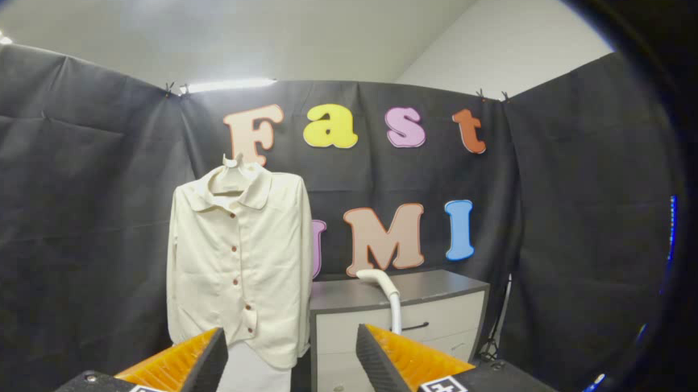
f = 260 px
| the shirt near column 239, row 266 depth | 616 millimetres |
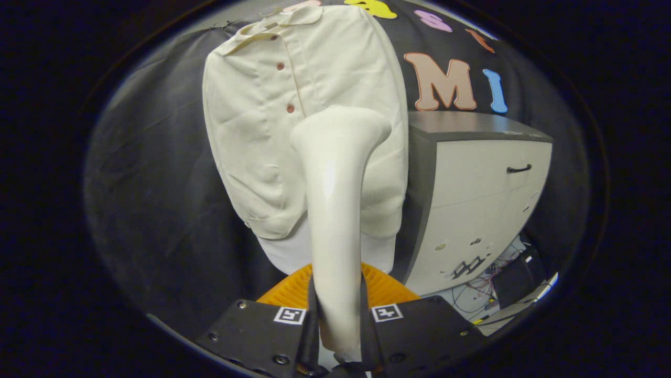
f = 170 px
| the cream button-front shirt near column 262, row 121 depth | 117 millimetres |
